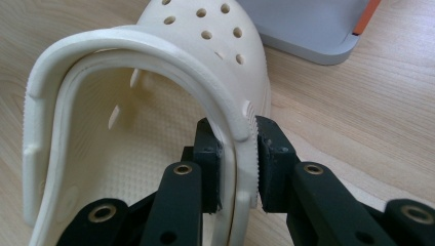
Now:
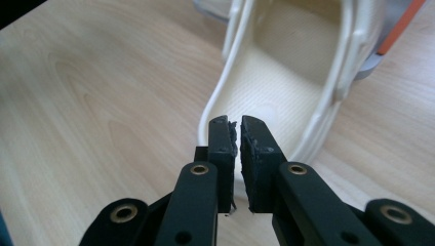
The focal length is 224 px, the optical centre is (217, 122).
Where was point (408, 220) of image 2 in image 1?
on the gripper
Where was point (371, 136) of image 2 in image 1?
[359, 125]
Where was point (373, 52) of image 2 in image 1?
[349, 33]
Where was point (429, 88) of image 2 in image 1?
[410, 65]
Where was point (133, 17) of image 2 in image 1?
[85, 21]
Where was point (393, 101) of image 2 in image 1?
[376, 84]
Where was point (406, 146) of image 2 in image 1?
[397, 130]
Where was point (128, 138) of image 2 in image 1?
hidden
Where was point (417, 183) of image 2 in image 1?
[414, 171]
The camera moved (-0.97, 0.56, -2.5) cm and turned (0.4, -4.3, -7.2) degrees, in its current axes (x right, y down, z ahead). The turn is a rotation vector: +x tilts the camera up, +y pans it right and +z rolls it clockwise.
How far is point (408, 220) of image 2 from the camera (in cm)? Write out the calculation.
Same point in image 1: it moves with the camera, so can't triangulate
Depth by eye ≈ 5.3 cm
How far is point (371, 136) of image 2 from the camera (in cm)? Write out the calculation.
Same point in image 1: (359, 125)
Lens distortion: small
With the camera's turn undone = (359, 125) rotated by (-0.4, 4.3, 7.2) degrees = (382, 147)
Shift in x = 382 - 371 = 11 px
Pixels from centre = 382 - 217 = 165 px
Depth = (focal length · move right - pixels from centre · move ahead) / shift = (224 · (-0.97) - 165 · (-2.5)) / 11 = (-217.28 - (-412.5)) / 11 = 195.22 / 11 = 17.7 cm
